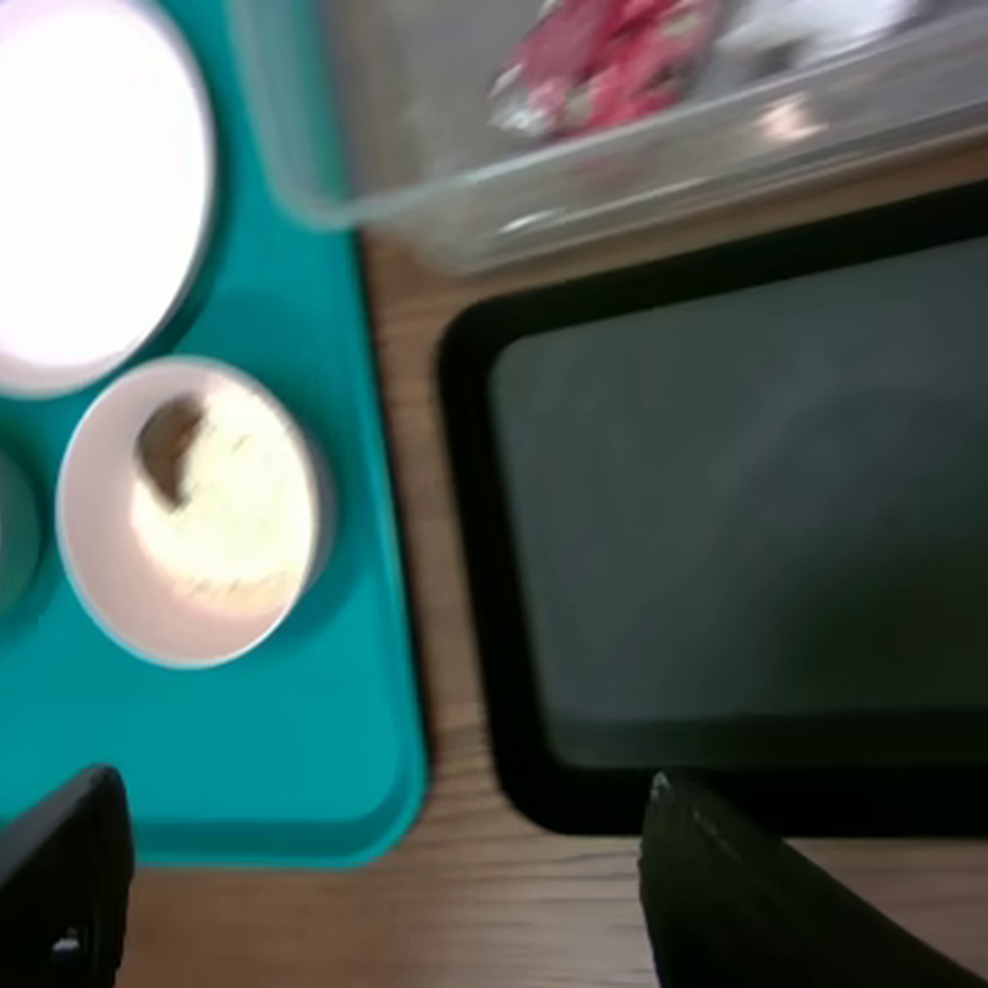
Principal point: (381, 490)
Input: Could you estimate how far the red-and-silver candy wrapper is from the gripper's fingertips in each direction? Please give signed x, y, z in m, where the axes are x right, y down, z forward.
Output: (0.078, -0.182, 0.203)
